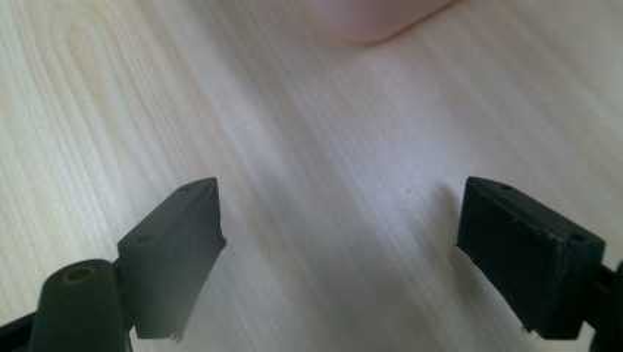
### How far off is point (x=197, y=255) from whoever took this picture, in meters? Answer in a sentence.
Relative to the camera, point (x=197, y=255) sits at a depth of 0.08m.

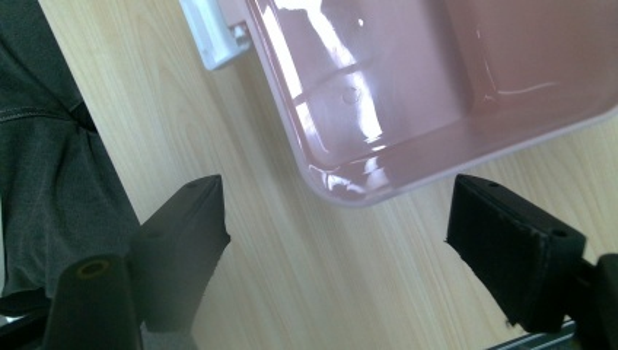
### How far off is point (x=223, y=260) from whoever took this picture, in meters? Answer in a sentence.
Relative to the camera, point (x=223, y=260) sits at a depth of 0.28m.

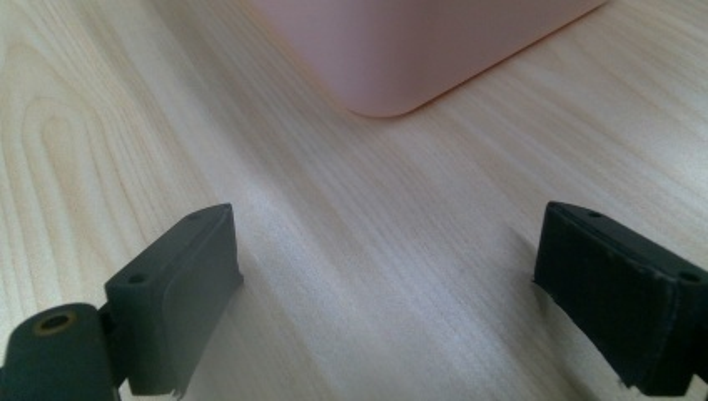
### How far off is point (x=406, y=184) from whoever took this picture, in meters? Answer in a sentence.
Relative to the camera, point (x=406, y=184) sits at a depth of 0.11m.

